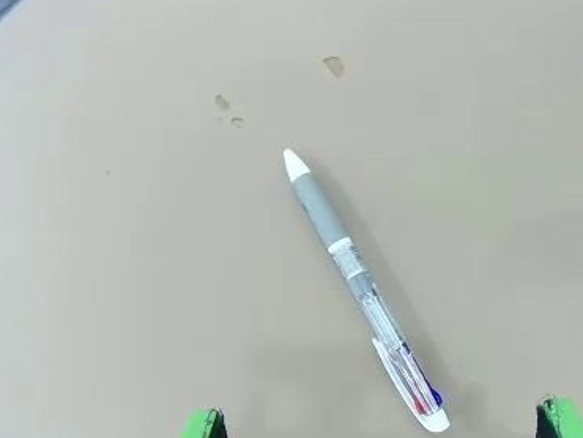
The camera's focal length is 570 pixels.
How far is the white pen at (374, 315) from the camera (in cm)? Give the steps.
Physical size ~ 13.9 cm
Endpoints: (284, 156), (440, 431)
Size in pixels = sqrt((440 - 284)**2 + (431 - 156)**2) = 316 px
Depth = focal length * physical size / size in pixels = 570 * 13.9 / 316 = 25.1 cm
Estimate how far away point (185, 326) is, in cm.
26.0
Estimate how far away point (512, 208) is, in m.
0.246
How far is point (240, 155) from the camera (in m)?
0.266
